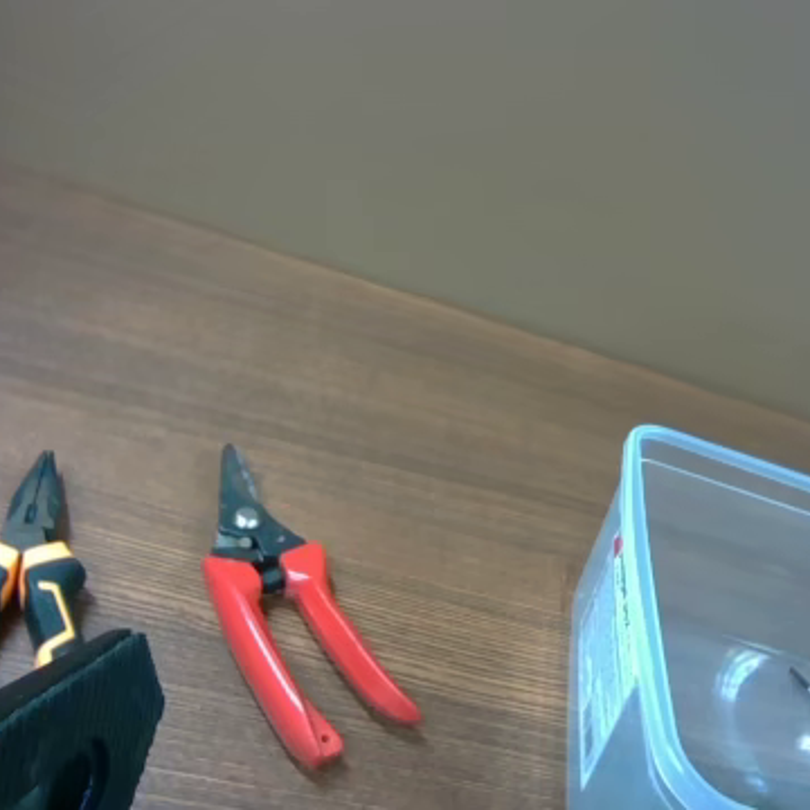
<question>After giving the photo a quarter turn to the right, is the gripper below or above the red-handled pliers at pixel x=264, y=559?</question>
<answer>below</answer>
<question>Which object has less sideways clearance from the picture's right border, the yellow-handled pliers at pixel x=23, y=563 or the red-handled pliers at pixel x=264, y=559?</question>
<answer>the red-handled pliers</answer>
